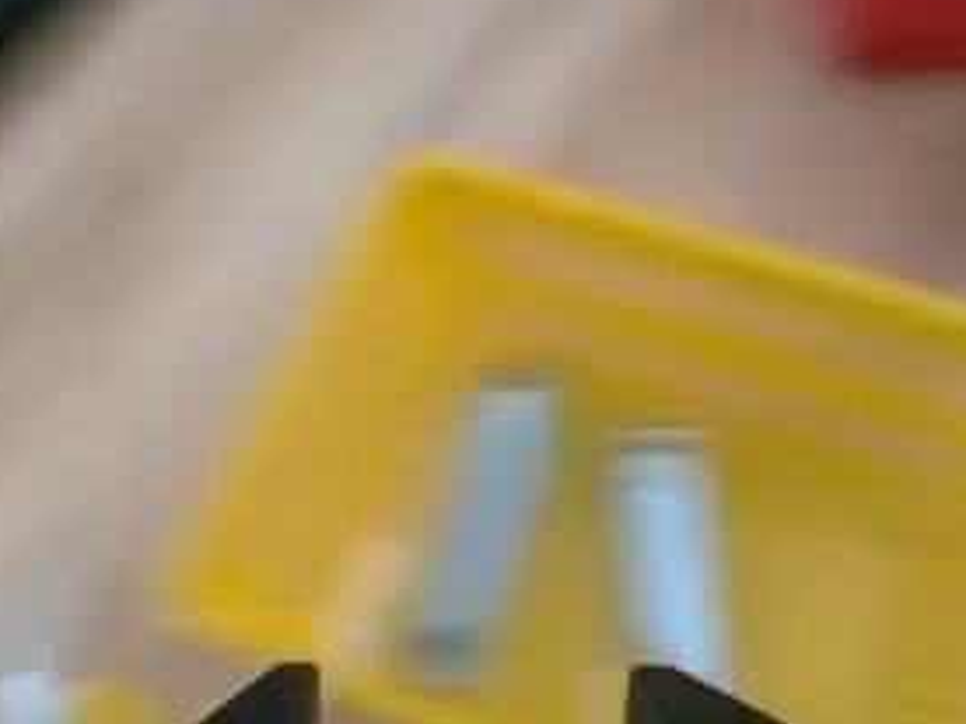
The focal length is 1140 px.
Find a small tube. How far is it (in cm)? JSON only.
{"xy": [666, 522], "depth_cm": 24.9}
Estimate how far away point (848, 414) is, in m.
0.24
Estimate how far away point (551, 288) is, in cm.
25.5
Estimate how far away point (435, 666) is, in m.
0.25
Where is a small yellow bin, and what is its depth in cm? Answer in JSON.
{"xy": [915, 424], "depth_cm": 23.8}
